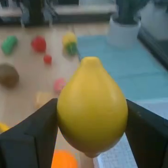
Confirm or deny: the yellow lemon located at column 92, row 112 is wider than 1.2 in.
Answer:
yes
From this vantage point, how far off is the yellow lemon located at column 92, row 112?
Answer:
8.1 cm
